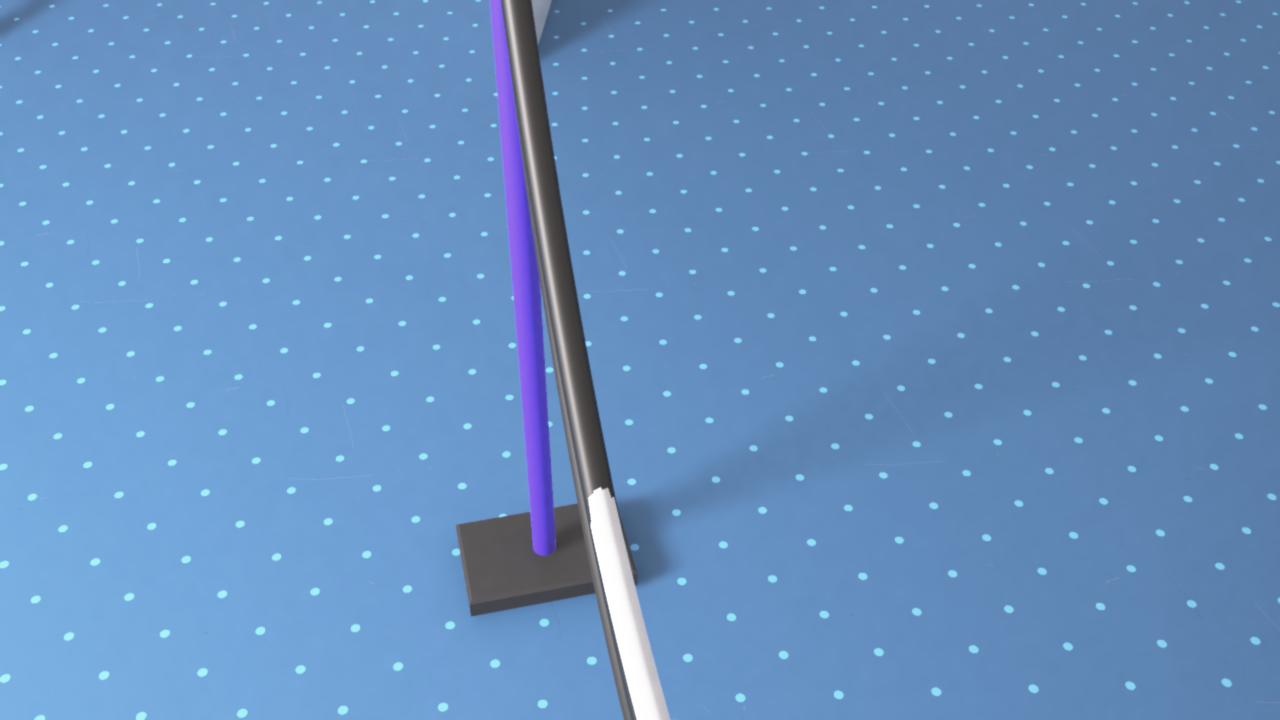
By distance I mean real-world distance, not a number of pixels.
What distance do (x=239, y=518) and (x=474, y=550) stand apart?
0.514ft

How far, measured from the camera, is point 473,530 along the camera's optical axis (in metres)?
0.77

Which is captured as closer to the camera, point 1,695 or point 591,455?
point 591,455

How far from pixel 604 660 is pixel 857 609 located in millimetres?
151

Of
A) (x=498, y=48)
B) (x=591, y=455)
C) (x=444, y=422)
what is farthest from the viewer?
(x=444, y=422)

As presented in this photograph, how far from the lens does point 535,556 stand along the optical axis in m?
0.76

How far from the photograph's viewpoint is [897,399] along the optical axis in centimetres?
88.3

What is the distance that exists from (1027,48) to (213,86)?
0.78m

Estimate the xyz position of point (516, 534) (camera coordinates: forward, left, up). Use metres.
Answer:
(0.772, 0.074, -0.105)

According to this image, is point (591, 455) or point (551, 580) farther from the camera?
point (551, 580)

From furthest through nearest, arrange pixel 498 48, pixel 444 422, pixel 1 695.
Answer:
1. pixel 444 422
2. pixel 1 695
3. pixel 498 48

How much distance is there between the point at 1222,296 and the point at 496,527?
0.58m

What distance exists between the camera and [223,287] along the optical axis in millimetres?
971

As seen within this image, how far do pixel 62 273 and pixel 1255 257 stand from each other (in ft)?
3.03

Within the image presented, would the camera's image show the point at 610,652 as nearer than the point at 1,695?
Yes

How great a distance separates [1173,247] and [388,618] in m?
0.67

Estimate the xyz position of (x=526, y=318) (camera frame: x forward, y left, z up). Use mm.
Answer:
(638, 56, 21)

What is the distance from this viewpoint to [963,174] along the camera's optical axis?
108.9 centimetres

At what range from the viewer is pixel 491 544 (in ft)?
2.51

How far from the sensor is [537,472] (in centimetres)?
71.2

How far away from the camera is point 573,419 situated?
0.49 meters

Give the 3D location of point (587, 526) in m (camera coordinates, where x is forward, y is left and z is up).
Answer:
(0.507, 0.021, -0.066)

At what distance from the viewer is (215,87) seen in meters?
1.19
